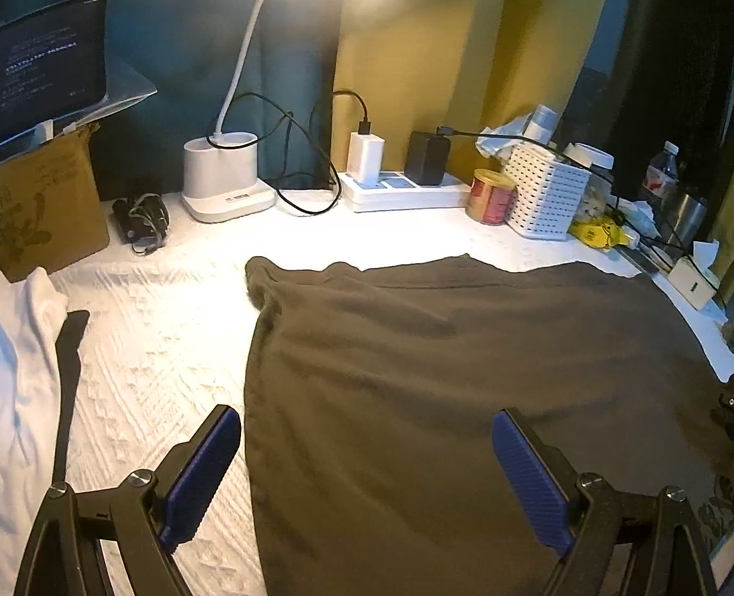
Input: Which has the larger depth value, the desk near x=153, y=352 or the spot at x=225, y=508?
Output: The desk near x=153, y=352 lies farther out.
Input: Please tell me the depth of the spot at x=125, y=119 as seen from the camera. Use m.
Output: Somewhere near 0.268 m.
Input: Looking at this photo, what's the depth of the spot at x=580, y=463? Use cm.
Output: Looks like 16.5 cm.
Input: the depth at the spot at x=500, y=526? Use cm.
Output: Maybe 13.4 cm.
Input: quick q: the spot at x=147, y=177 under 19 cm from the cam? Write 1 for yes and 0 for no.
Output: 0
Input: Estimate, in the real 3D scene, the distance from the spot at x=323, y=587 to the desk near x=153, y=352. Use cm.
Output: Looks like 17.7 cm.
